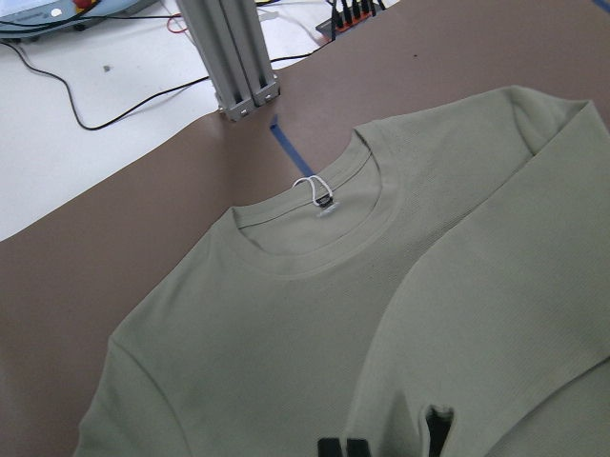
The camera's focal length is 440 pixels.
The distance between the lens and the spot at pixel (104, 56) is 71 cm.
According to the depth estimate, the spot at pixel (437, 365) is 36 cm from the camera.
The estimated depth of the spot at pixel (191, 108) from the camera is 65 cm.
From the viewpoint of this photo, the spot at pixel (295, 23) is 69 cm away.
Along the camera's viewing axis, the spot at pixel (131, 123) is 65 cm out.
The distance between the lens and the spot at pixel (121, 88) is 68 cm.
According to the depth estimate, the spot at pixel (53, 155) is 64 cm from the camera.
